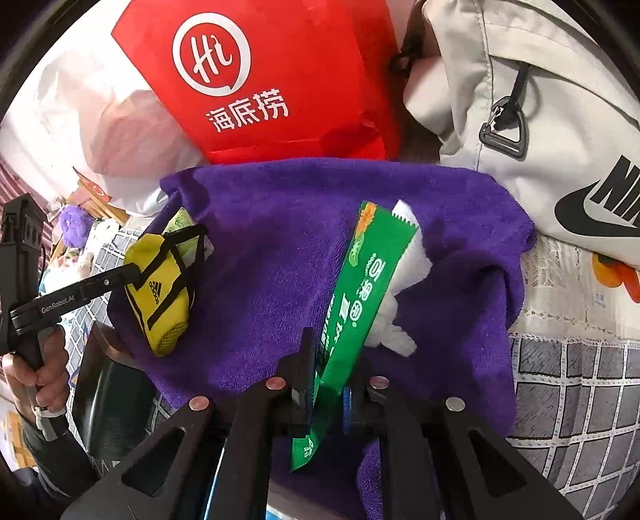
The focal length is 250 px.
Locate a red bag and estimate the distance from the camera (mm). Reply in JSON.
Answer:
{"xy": [288, 80], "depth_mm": 135}

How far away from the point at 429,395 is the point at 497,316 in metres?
0.053

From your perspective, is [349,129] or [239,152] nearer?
[349,129]

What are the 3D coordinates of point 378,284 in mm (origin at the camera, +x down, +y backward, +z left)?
(3, -65, -14)

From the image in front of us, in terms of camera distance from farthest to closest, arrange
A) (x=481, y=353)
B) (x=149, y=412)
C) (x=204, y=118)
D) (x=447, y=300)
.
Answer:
(x=204, y=118) > (x=149, y=412) > (x=447, y=300) > (x=481, y=353)

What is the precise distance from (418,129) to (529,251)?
14.7cm

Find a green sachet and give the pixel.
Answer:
(360,288)

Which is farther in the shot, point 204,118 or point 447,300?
point 204,118

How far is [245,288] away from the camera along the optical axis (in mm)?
190

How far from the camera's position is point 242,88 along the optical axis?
14.8cm

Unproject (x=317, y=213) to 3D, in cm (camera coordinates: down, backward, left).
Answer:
(-5.0, -20.2, 0.6)

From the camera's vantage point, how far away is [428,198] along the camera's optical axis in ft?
0.507

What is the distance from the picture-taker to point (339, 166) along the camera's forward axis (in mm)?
180

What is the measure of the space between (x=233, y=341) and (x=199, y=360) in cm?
3.6

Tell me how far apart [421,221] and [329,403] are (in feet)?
0.425

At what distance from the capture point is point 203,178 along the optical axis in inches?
10.01

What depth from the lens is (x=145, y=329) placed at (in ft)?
0.566

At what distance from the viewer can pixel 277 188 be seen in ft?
0.723

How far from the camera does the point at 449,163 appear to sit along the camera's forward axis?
0.155 metres
